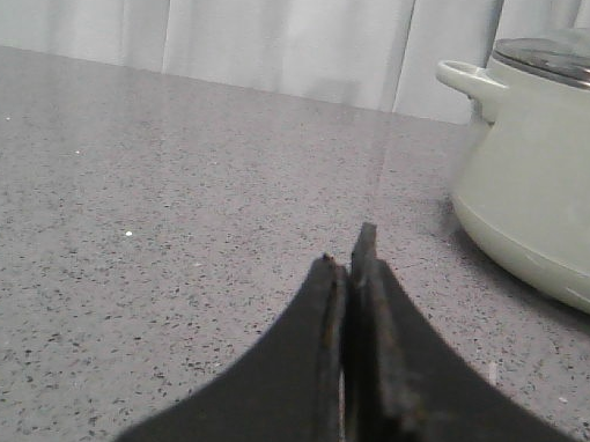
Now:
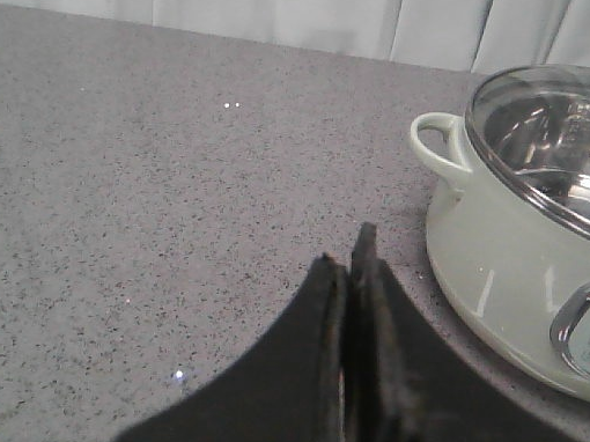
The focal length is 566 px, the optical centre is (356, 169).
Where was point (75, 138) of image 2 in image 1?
[80, 128]
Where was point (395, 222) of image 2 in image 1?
[414, 206]
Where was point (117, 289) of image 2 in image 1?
[118, 226]
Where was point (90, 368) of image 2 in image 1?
[84, 279]
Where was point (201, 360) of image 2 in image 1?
[213, 282]
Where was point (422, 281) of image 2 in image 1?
[450, 247]
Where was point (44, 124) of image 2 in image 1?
[48, 118]
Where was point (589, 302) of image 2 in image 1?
out of view
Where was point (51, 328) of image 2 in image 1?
[41, 246]
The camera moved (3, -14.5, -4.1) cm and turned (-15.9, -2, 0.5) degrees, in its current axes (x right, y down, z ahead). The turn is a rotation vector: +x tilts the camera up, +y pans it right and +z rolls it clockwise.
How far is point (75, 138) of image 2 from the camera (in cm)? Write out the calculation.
Match in image 1: (80, 128)
Lens distortion: small
Corrected for the turn = (80, 128) rotated by (15.9, 2, -0.5) degrees = (87, -33)
Disparity in y = -33 - 138 = -171 px
Pixels from centre = -33 - 169 = -202 px
Depth = (focal length * move down - pixels from centre * move ahead) / disparity = (566 * (-14.5) - (-202) * (-4.1)) / (-171) = (-8207 - 828.2) / (-171) = -9035.2 / (-171) = 52.8 cm
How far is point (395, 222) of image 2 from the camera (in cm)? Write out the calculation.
Match in image 1: (414, 206)
Lens distortion: small
Corrected for the turn = (414, 206) rotated by (15.9, 2, -0.5) degrees = (435, 46)
Disparity in y = 46 - 222 = -176 px
Pixels from centre = 46 - 169 = -123 px
Depth = (focal length * move down - pixels from centre * move ahead) / disparity = (566 * (-14.5) - (-123) * (-4.1)) / (-176) = (-8207 - 504.3) / (-176) = -8711.3 / (-176) = 49.5 cm
